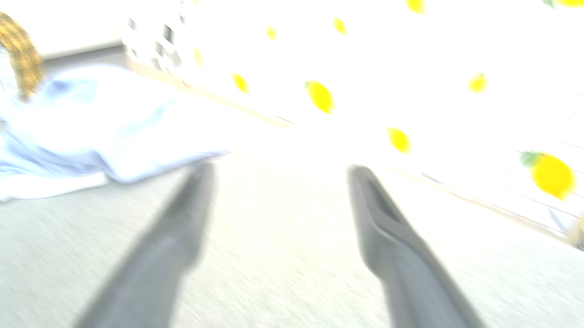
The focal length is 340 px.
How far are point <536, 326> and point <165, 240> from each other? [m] 0.296 meters
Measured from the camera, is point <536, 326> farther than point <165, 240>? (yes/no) Yes
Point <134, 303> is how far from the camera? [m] 0.067 meters
